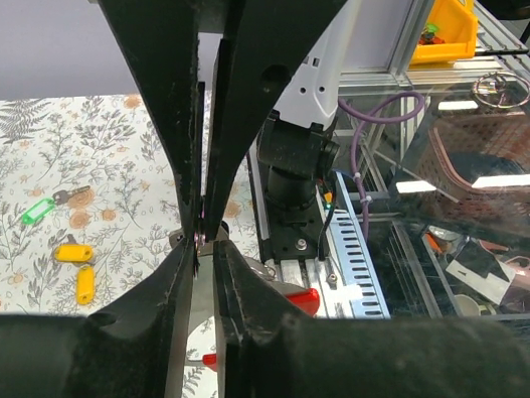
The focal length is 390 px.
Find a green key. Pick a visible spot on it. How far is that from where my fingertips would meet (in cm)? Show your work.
Where the fingertips would meet: pixel (200, 247), depth ≈ 14.9 cm
Green key: pixel (43, 208), depth ≈ 54.3 cm
Ahead = object depth − fingertip depth = 54.3 − 14.9 = 39.4 cm
Right of the fingertips ≈ -22.9 cm
Down from the fingertips ≈ -0.6 cm
Distance = √(ahead² + right² + down²) = √(39.4² + (-22.9)² + (-0.6)²) = 45.6 cm
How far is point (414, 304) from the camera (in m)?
0.44
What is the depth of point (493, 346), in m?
0.03
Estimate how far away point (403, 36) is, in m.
0.69
